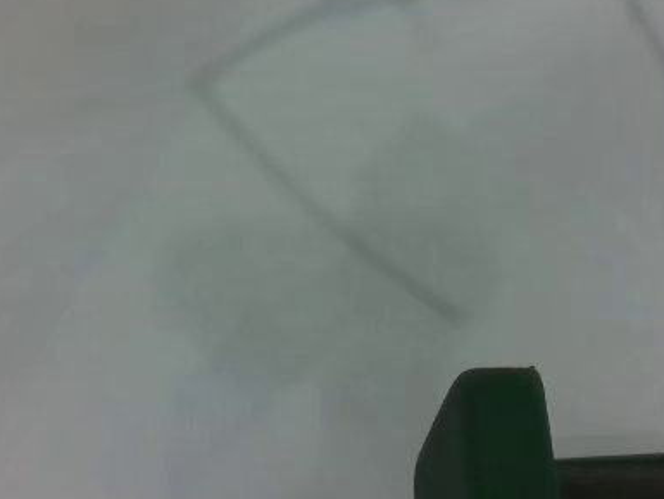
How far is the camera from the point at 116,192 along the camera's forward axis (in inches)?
15.12

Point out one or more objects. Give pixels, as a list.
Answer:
- clear glasses [313,195]

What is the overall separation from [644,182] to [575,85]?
45 mm

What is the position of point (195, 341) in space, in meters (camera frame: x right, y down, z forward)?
(-0.045, 0.030, 0.345)

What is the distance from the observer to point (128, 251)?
0.370 meters

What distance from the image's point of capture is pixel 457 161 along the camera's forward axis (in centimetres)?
35.7

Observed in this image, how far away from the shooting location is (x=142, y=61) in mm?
414

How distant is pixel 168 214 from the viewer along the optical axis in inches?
14.70

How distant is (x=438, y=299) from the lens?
333 mm

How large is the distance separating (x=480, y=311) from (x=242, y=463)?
0.087m

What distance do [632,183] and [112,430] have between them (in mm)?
183

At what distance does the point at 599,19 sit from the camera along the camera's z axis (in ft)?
1.227

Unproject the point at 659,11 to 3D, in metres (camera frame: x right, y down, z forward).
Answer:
(0.112, -0.082, 0.370)

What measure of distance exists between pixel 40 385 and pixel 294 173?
11.4 cm

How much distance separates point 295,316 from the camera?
341 millimetres

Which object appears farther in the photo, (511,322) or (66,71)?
(66,71)

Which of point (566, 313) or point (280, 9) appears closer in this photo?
point (566, 313)
